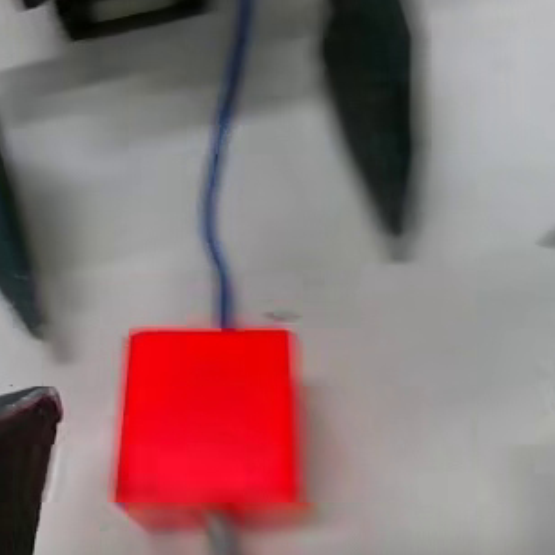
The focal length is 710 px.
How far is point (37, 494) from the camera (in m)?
0.092
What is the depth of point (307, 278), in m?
0.153
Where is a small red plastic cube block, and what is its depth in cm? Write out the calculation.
Position in the image: (211, 394)
Opposite edges: (207, 331), (210, 513)
Size in pixels = sqrt((210 - 207)^2 + (513 - 331)^2) = 182 px
Actual size ≈ 3.0 cm
Depth = focal length * actual size / size in pixels = 710 * 3.0 / 182 = 11.7 cm
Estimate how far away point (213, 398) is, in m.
0.115
